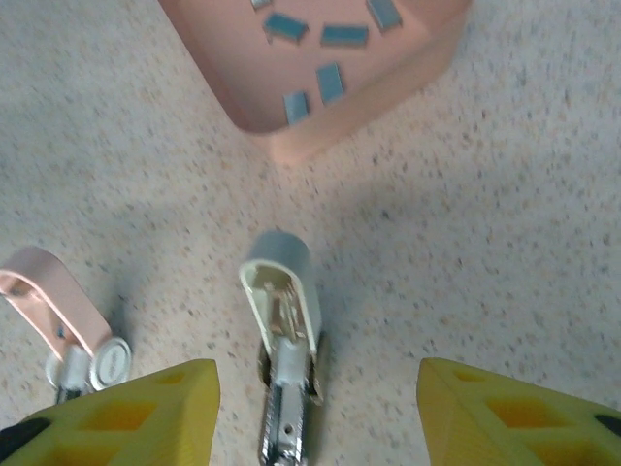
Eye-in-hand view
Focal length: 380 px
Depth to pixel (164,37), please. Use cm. 26.0cm
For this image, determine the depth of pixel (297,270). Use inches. 5.0in
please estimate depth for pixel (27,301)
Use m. 0.162m
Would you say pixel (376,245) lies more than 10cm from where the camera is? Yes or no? yes
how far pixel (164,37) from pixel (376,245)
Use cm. 20.8cm
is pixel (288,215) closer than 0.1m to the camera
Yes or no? no
